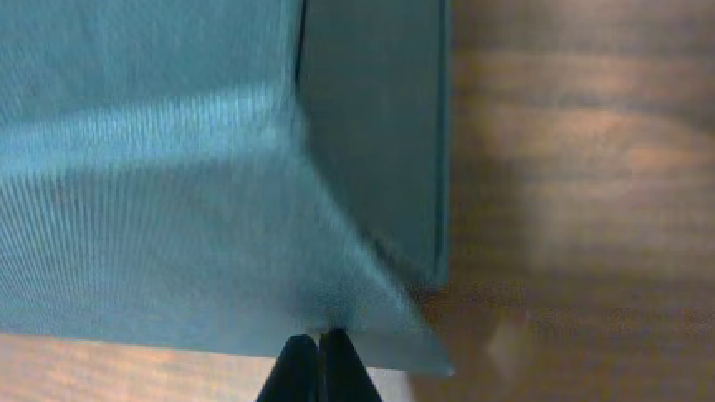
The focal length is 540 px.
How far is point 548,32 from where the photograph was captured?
14.1 cm

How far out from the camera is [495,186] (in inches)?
5.24

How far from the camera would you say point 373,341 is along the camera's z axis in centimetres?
10.7

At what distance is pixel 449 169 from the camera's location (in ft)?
0.45

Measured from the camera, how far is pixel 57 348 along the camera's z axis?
0.16 meters

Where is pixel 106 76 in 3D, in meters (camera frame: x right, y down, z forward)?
(-0.029, -0.014, 0.059)

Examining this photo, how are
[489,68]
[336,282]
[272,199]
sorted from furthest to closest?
[489,68], [336,282], [272,199]

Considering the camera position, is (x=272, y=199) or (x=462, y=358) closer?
(x=272, y=199)

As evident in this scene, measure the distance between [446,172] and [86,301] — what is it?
88 mm

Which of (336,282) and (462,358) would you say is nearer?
(336,282)

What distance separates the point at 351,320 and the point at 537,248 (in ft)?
0.17

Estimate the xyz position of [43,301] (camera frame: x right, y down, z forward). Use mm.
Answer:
(-72, 23, 119)

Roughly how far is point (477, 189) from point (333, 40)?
0.261ft

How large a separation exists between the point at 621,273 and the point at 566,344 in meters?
0.02

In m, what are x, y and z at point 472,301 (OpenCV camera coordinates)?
(0.026, 0.023, 0.126)

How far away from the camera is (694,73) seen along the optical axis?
4.97 inches

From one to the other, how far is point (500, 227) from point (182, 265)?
76 millimetres

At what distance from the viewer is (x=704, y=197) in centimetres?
11.8

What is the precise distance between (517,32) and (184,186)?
4.40 inches

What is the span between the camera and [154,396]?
0.14 metres

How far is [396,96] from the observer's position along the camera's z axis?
94mm

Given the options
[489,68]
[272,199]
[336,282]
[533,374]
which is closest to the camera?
[272,199]
